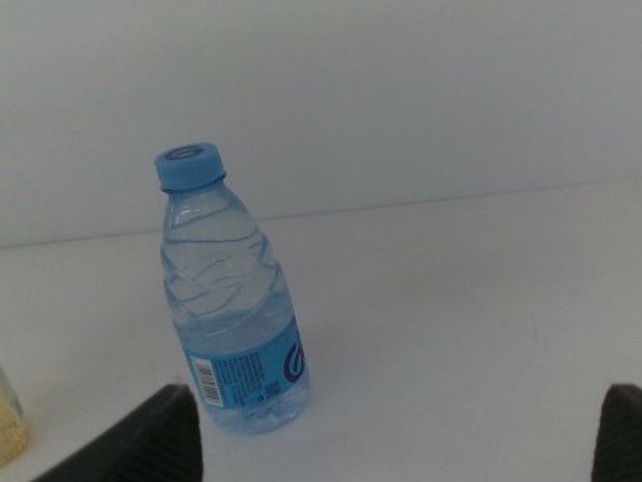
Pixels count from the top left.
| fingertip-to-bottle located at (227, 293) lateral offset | Left by 7.8 cm |
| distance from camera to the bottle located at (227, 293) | 33.9 cm |
